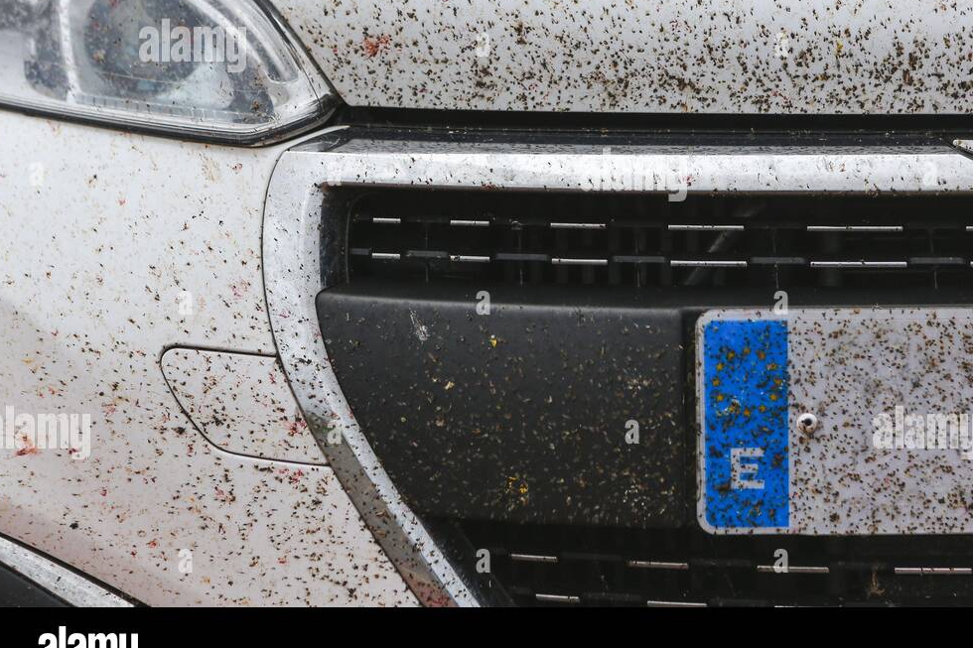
### How wide must the gripper open to fit around the blue eu plate badge seen at [744, 424]? Round it. Say it as you would aloud.
four centimetres

### Tell me the distance between the camera and the blue eu plate badge seen at [744, 424]. Round it. Say it as you would aloud.
sixty-eight centimetres

### Whats the length of the blue eu plate badge seen at [744, 424]
Round it. Say it as you would aloud.
ten centimetres

